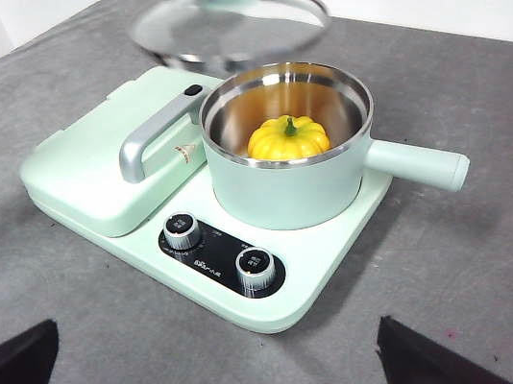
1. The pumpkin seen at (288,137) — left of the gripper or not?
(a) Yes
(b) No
b
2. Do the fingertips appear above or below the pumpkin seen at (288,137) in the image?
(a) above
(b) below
b
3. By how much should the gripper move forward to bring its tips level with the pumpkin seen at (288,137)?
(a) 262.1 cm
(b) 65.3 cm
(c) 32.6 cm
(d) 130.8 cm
c
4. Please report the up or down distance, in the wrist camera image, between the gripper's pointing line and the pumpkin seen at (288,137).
0.2 cm up.
